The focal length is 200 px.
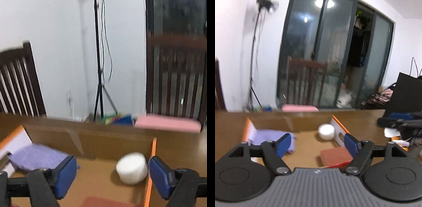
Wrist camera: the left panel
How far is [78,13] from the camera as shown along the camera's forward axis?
174.7 centimetres

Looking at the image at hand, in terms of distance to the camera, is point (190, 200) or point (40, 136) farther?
point (40, 136)

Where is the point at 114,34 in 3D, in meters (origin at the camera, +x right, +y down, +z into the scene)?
(0.091, -0.624, 1.770)

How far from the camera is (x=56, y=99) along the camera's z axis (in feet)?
5.064

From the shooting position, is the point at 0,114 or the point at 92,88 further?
the point at 92,88

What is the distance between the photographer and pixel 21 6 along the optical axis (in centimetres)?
103.5

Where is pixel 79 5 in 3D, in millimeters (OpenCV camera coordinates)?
(-233, -918, 1733)

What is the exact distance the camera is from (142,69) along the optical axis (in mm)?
1862

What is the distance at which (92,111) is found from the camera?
213.7 cm

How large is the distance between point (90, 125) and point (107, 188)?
0.268m

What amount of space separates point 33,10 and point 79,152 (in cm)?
106.7

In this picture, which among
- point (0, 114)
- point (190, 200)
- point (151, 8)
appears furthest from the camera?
point (151, 8)

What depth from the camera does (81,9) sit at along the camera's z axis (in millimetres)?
1749

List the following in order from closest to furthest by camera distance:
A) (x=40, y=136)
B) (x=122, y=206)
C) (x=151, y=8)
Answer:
(x=122, y=206)
(x=40, y=136)
(x=151, y=8)

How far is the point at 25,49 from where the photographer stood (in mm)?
1077

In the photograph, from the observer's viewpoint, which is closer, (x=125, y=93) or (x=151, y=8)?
(x=151, y=8)

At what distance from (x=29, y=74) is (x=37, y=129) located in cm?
73.2

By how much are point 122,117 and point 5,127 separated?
1.133m

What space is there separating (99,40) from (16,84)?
100.0cm

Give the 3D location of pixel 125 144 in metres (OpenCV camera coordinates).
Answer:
(0.046, 0.087, 0.424)

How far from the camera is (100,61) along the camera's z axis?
188.0 cm

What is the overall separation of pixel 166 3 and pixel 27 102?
1459 millimetres

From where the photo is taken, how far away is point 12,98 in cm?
98.4
